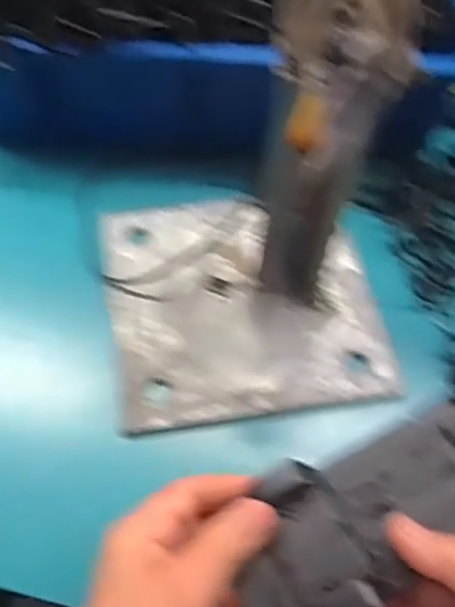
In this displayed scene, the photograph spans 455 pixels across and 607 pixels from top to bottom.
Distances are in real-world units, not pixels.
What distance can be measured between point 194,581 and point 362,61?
0.25 meters

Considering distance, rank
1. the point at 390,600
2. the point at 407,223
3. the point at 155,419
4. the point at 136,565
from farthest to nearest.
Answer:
the point at 407,223 > the point at 155,419 > the point at 390,600 > the point at 136,565

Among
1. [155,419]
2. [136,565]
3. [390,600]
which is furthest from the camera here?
[155,419]

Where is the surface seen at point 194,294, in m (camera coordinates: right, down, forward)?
(-0.026, -0.007, 0.476)

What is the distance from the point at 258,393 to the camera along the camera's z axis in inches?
17.26

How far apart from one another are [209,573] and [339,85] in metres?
0.24

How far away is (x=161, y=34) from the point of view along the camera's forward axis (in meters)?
0.47

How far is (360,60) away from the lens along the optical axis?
288 mm

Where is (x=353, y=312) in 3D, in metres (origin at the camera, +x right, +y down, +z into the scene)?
(0.094, 0.008, 0.483)

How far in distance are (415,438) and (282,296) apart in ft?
0.56

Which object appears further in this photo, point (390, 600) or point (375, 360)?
point (375, 360)

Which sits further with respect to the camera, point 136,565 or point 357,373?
point 357,373

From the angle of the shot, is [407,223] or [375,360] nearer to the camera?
[375,360]

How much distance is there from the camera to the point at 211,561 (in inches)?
12.08

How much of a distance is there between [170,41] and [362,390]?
0.30 meters

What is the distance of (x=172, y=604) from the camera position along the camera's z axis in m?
0.29

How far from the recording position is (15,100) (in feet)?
1.78

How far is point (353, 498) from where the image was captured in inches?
13.20

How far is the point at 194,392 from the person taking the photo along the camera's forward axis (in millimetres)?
440

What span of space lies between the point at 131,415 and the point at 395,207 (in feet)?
0.90

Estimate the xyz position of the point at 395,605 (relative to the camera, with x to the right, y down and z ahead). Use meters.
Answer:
(0.085, 0.154, 0.327)

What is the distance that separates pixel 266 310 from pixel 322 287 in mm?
52

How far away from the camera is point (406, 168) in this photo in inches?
22.12
